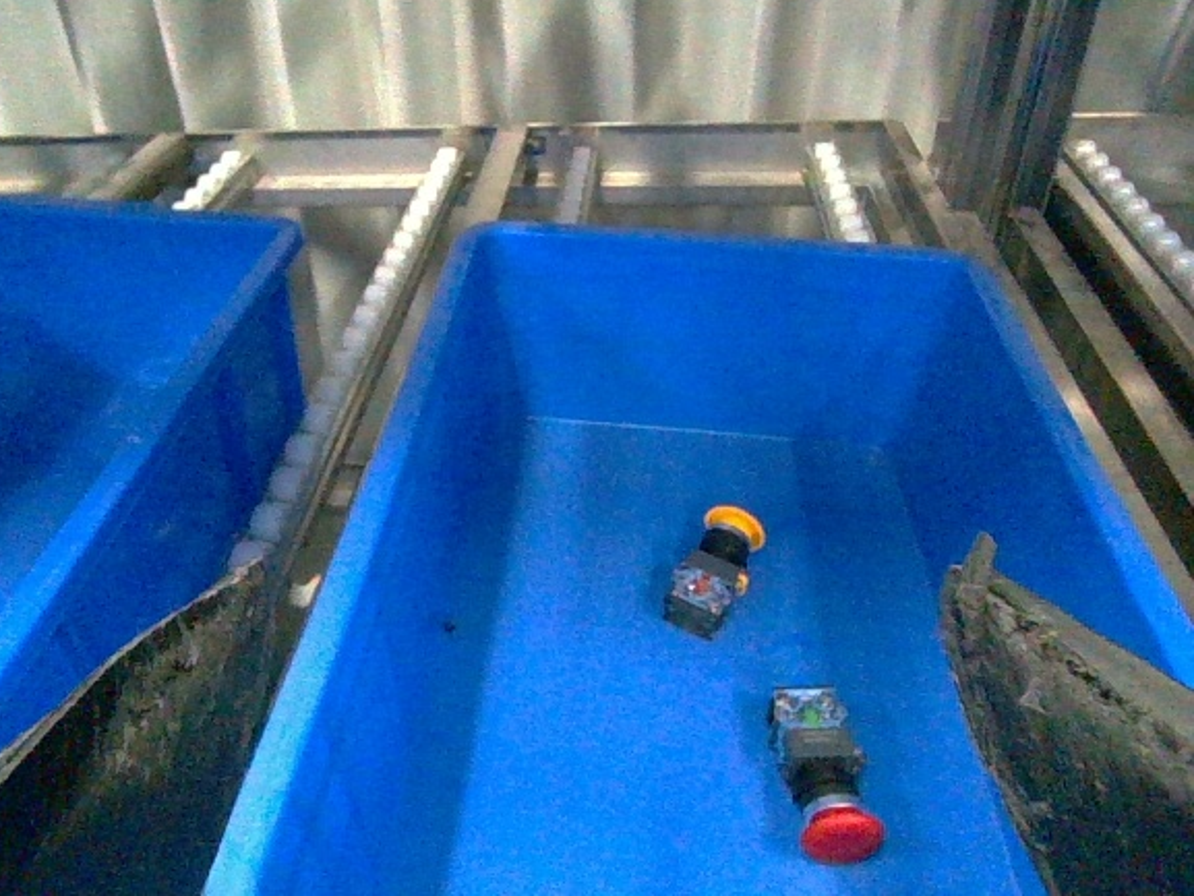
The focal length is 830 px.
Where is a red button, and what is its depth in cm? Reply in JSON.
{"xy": [843, 834], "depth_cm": 37.9}
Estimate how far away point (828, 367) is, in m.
0.611
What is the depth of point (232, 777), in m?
0.095
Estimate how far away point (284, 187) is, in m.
1.056
